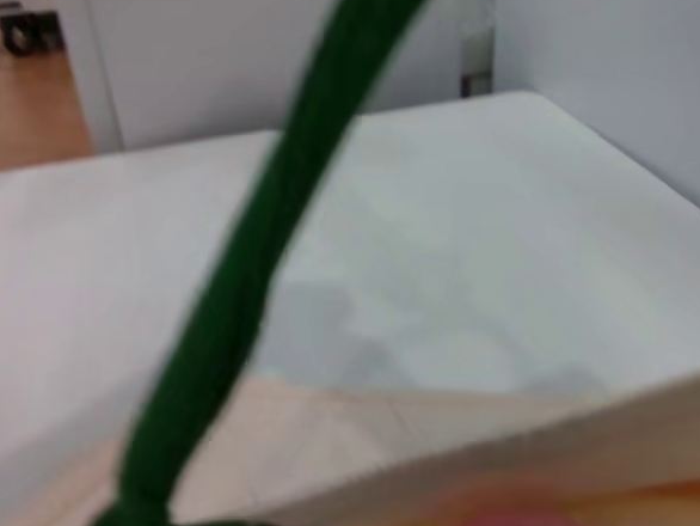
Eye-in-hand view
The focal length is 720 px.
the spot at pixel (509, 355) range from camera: 42.9 cm
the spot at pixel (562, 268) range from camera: 50.2 cm
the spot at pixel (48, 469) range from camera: 38.8 cm
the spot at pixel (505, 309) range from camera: 46.9 cm
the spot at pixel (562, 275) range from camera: 49.5 cm
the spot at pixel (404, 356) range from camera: 43.8 cm
